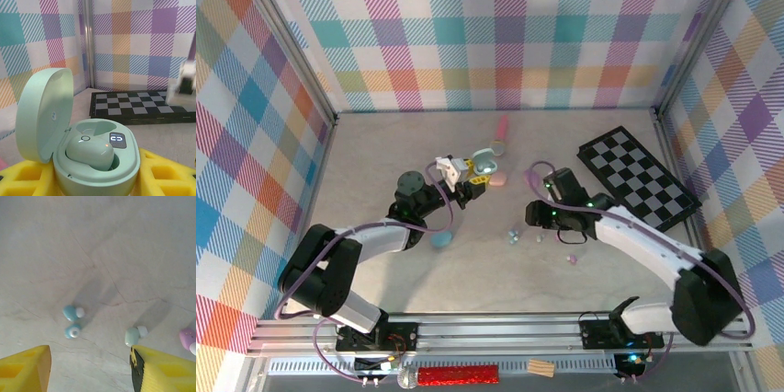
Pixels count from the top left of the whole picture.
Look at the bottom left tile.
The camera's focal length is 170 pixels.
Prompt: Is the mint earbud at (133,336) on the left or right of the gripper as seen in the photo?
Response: right

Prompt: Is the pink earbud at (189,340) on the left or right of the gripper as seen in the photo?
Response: right

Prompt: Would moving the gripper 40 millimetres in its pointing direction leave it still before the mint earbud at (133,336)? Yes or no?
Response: Yes.

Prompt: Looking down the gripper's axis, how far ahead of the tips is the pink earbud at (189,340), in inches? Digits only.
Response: 2.1

